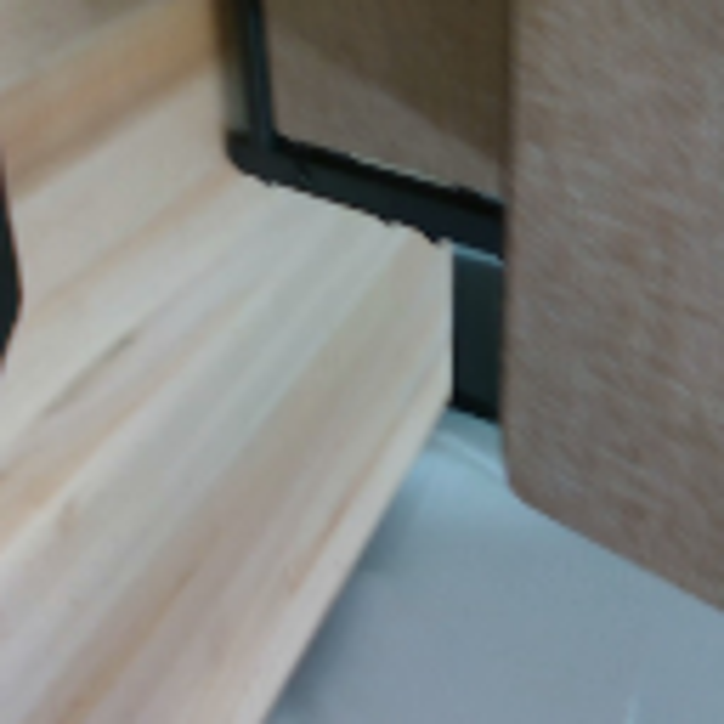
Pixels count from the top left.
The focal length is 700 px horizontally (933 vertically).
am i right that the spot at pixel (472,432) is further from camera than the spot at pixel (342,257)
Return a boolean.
True
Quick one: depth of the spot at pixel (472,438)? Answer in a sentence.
The camera is separated from the spot at pixel (472,438) by 787 millimeters.
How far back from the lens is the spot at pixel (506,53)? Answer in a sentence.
The z-distance from the camera to the spot at pixel (506,53) is 315 millimeters.
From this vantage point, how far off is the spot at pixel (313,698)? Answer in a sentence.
From the lens, the spot at pixel (313,698) is about 582 millimeters away.
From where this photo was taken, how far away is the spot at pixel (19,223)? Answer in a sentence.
The spot at pixel (19,223) is at a depth of 319 millimeters.
